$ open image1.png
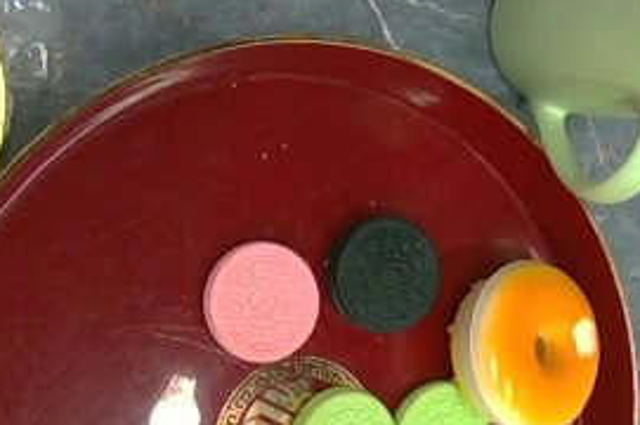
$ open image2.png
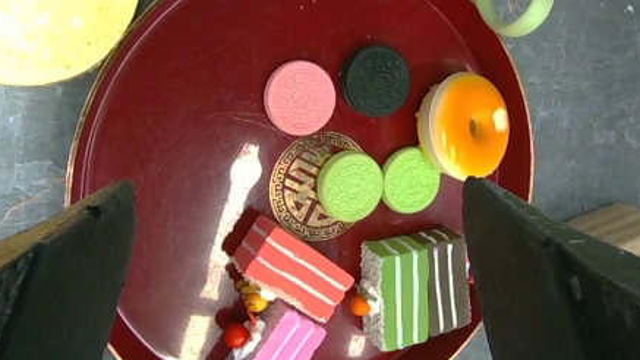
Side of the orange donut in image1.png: right.
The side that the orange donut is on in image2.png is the right.
